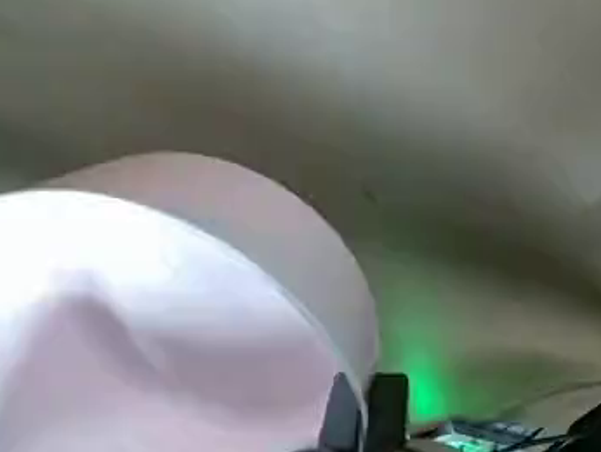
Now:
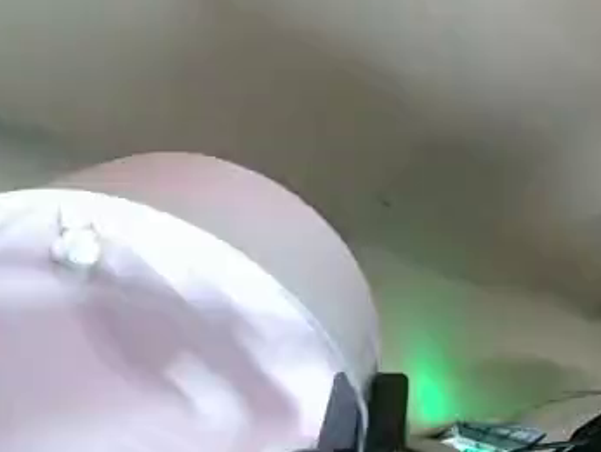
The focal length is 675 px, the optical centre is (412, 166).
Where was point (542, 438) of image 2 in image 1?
[539, 433]
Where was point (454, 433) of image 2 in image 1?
[449, 429]
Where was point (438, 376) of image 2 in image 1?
[434, 372]
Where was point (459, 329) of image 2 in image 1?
[451, 324]
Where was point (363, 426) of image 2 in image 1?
on the gripper
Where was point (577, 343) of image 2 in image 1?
[574, 335]
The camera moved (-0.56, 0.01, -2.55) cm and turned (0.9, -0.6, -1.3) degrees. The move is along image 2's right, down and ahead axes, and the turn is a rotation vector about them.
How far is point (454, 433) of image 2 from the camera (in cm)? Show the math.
Same point in image 1: (449, 429)
Lens distortion: small
With the camera's turn undone = (449, 429) rotated by (-0.9, 0.6, 1.3) degrees = (450, 442)
Shift in y = 442 - 433 = 9 px, too small to triangulate
Estimated depth ≈ 79.5 cm
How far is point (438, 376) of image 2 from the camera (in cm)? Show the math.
Same point in image 1: (434, 372)
Lens distortion: small
With the camera's turn undone = (434, 372) rotated by (-0.9, 0.6, 1.3) degrees = (436, 384)
Shift in y = 384 - 376 = 8 px, too small to triangulate
Estimated depth ≈ 69.6 cm
